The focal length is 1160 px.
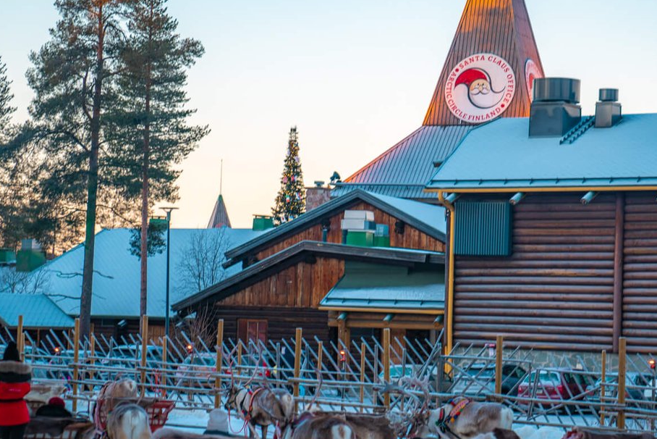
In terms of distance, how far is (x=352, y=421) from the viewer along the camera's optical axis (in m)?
14.2

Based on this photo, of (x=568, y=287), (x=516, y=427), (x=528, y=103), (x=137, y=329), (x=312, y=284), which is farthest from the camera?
(x=528, y=103)

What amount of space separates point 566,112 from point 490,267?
5418mm

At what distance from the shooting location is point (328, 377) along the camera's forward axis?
25373mm

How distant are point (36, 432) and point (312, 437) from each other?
12.1ft

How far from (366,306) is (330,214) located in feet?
25.2

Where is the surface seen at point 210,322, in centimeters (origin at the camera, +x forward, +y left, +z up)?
(3850, 388, -338)

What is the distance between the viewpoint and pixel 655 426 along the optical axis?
1939cm

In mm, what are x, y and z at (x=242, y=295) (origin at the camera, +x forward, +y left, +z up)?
(36120, 2679, -2368)

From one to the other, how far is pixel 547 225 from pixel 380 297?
6280 millimetres

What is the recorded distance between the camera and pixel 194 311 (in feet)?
122

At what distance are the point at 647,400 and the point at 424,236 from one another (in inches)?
866

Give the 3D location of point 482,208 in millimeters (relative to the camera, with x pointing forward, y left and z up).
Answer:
(28033, -3729, 271)

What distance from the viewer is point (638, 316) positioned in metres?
26.6

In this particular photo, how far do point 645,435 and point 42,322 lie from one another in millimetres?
31792

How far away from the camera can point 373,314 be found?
3244 cm

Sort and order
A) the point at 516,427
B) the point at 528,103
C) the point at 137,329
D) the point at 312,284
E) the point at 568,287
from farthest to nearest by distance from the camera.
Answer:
the point at 528,103, the point at 137,329, the point at 312,284, the point at 568,287, the point at 516,427

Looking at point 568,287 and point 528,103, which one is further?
point 528,103

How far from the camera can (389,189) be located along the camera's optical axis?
5211 centimetres

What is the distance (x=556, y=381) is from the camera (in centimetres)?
2614

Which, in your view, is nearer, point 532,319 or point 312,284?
point 532,319

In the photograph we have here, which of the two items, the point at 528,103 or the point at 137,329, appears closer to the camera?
the point at 137,329

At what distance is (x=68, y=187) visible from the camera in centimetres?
4005
